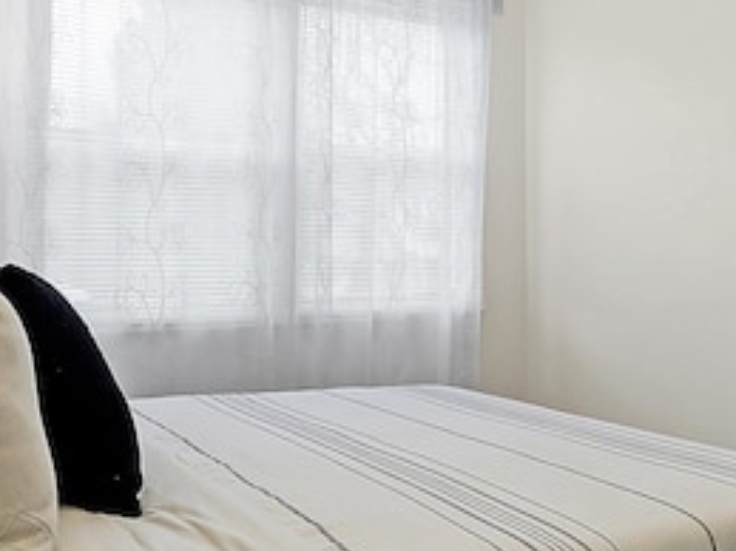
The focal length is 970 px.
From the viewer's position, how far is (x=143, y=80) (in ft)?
11.7

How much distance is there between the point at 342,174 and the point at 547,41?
1223mm

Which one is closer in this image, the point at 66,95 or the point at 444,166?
the point at 66,95

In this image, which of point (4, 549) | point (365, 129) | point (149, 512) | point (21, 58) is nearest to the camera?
point (4, 549)

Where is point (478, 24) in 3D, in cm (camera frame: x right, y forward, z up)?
(50, 426, 114)

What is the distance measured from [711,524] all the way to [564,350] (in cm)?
282

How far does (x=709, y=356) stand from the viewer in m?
3.63

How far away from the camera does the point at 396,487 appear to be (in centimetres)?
178

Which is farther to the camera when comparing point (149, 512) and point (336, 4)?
point (336, 4)

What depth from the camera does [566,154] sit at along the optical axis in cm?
430

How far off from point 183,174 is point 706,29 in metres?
2.07

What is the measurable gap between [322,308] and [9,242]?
1163 millimetres

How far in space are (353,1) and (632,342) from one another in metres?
1.83

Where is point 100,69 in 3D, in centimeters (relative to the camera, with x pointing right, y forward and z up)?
(-92, 352, 73)

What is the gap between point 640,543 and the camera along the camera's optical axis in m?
1.48

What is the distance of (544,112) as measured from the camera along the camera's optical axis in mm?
4419

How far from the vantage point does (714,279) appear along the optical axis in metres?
3.59

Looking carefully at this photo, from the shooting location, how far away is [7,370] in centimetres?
138

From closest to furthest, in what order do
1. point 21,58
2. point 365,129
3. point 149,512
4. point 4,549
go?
point 4,549, point 149,512, point 21,58, point 365,129

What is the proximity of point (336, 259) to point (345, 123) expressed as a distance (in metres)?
0.56

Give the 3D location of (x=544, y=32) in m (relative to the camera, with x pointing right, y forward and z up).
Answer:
(0.83, 4.39, 1.14)

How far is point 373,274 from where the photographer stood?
4.06 m
